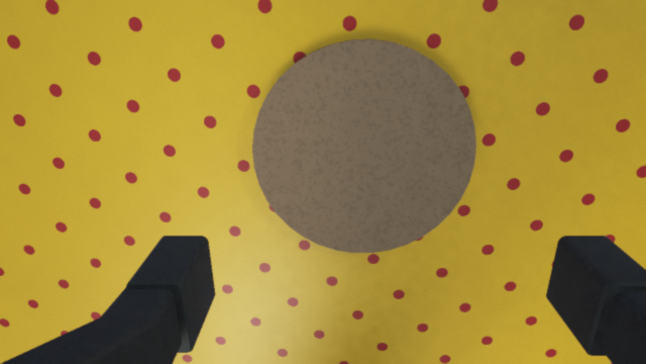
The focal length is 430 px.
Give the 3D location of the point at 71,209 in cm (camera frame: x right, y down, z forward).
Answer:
(-12.4, 1.4, 21.1)

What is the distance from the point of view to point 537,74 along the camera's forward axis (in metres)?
0.175

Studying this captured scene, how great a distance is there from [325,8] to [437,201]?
96 mm

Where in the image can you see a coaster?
[363,146]

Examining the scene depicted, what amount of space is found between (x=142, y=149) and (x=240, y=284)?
8.3 cm

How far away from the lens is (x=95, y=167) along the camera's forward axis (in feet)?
0.661

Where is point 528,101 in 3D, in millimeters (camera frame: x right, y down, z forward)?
(86, -33, 179)

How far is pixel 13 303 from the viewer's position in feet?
0.769

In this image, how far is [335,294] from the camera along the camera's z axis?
22.0 cm

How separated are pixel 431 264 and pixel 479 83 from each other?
0.289 feet

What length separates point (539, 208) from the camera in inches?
7.72

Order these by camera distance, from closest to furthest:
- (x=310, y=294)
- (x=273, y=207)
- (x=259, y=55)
(x=259, y=55) → (x=273, y=207) → (x=310, y=294)

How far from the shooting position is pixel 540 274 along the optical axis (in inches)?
8.21

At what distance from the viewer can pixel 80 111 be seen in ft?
0.629

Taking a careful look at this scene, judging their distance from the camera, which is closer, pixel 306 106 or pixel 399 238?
pixel 306 106

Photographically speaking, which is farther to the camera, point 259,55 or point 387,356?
point 387,356

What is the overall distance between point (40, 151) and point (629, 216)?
27.3cm

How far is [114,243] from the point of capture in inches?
8.51
